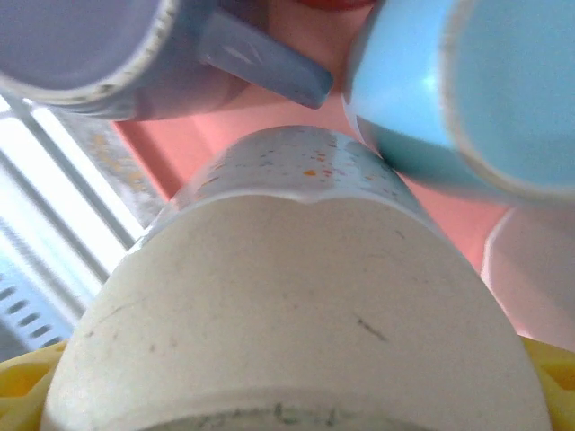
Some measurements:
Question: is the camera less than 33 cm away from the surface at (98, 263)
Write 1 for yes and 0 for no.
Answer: 1

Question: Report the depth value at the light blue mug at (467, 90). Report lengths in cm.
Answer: Its depth is about 6.9 cm.

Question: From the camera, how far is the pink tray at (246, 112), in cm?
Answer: Estimated at 17.2 cm.

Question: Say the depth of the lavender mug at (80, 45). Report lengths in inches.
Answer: About 3.5 in.

